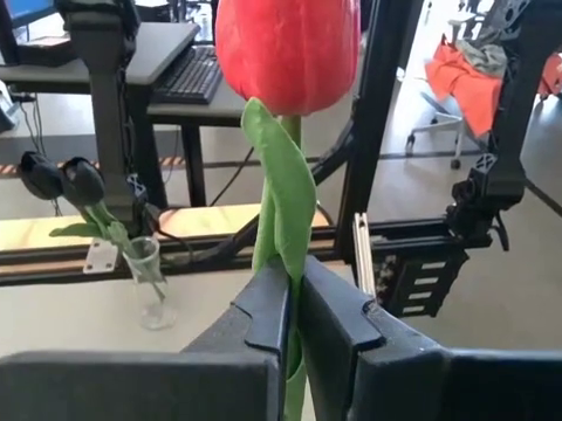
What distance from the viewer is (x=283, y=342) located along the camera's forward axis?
2.83 inches

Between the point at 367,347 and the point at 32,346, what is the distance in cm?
59.8

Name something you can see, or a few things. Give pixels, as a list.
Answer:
- small glass (149, 281)

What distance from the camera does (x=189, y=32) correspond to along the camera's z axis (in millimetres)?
1295

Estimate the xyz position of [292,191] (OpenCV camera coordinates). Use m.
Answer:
(0.003, -0.005, 0.095)

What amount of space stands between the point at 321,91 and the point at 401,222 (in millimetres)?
689

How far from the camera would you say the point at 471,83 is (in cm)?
224.0

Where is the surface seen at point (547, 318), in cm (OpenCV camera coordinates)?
(109.0, 44.5, 160.9)

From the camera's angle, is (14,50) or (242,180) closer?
(14,50)

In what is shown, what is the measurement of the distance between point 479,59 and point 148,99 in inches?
81.29

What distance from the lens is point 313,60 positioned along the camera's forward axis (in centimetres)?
8.1

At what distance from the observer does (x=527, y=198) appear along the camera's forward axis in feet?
7.481

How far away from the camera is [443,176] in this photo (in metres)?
2.460

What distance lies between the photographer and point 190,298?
588 mm

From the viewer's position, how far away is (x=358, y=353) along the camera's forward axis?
0.200ft

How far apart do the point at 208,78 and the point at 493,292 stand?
148.4 cm

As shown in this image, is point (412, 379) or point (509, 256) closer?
point (412, 379)

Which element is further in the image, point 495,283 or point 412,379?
point 495,283
